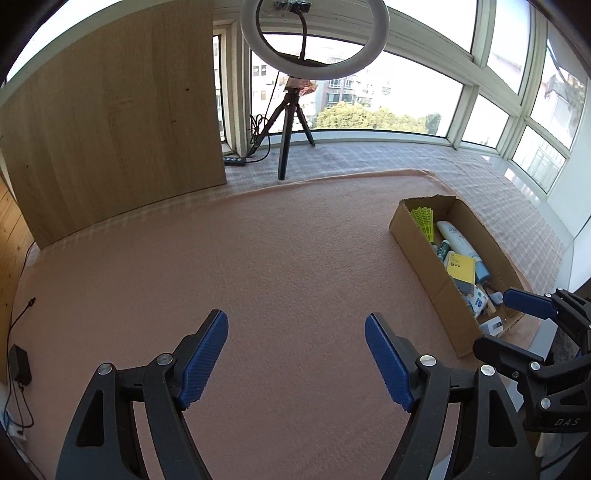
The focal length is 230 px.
Prompt: how far away is the spot at pixel x=444, y=279 from the spot at pixel x=470, y=369
I need it in millimeters. No need to be exact.
Response: ~145 millimeters.

Prompt: what depth is the spot at pixel x=323, y=405 at
I need it in millimeters. No need to be exact.
Response: ~206 millimeters.

Prompt: Now find how far the spot at pixel x=323, y=405 is from the spot at pixel x=165, y=302. I need it in millimeters. No need to be exact.
Response: ~239 millimeters.

